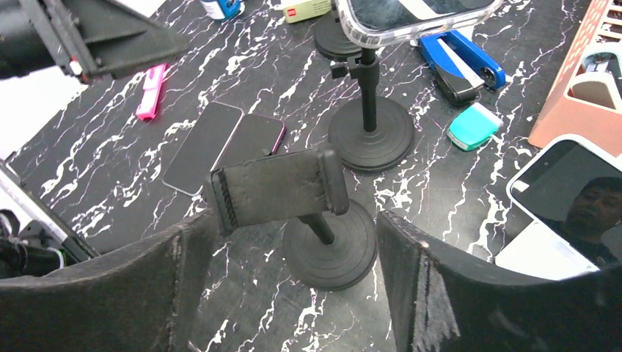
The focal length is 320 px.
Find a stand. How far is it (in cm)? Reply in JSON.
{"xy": [374, 144], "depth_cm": 39.8}
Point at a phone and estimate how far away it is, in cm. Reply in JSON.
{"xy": [199, 153], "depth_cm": 46.1}
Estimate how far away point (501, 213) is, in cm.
35.3
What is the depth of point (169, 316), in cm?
9.8
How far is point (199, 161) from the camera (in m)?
0.456
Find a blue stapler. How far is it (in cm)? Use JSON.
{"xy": [465, 70], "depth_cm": 40.7}
